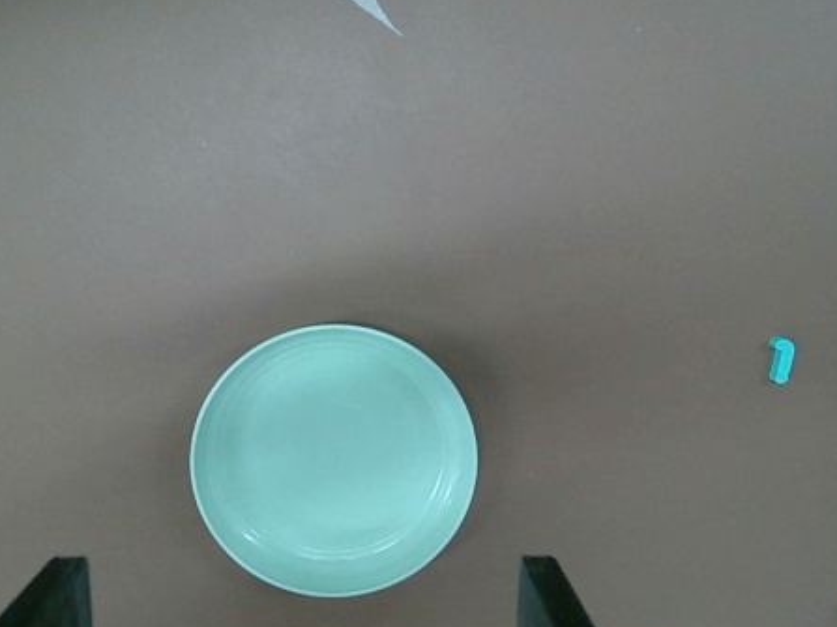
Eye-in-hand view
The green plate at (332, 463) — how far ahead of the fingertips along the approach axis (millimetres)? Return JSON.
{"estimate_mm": 352}
